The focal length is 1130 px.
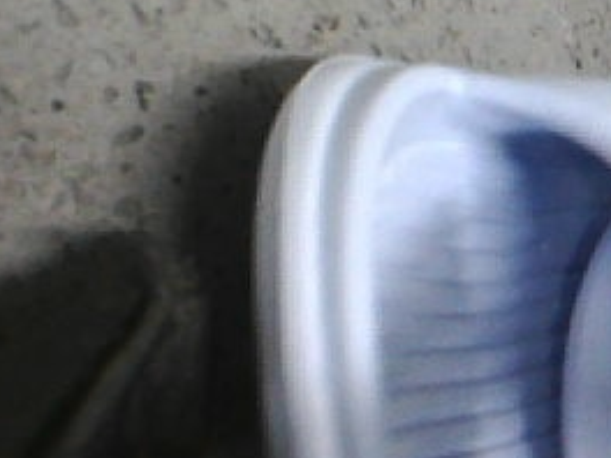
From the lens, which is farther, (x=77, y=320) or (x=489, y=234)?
(x=489, y=234)

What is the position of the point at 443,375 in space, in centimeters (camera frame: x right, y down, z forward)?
(1.6, 1.7, 13.5)

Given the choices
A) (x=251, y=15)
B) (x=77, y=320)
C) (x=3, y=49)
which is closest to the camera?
(x=77, y=320)

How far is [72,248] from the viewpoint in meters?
0.129

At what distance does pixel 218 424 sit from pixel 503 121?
0.049 m

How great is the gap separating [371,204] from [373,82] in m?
0.015

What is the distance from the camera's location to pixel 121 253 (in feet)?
0.434

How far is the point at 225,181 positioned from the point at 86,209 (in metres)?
0.019

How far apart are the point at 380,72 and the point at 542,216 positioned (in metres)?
0.031

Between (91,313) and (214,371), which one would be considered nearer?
(91,313)

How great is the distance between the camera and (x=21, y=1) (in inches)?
5.03

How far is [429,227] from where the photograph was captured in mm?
136

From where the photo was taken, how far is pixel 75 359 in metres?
0.095

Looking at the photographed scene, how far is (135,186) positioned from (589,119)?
5.5 centimetres

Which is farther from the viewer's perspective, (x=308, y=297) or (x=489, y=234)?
(x=489, y=234)

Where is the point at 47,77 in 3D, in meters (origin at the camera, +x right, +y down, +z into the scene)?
(-0.028, -0.017, 0.129)

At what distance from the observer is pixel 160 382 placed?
0.344 ft

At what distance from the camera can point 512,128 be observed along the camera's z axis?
14.0 centimetres

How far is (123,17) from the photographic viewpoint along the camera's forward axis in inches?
5.37

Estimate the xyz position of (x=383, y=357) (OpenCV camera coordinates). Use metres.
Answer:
(0.009, 0.014, 0.130)

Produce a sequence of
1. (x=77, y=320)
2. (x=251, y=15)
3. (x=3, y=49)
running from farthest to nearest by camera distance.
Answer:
1. (x=251, y=15)
2. (x=3, y=49)
3. (x=77, y=320)

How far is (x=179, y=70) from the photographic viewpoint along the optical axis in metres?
0.141
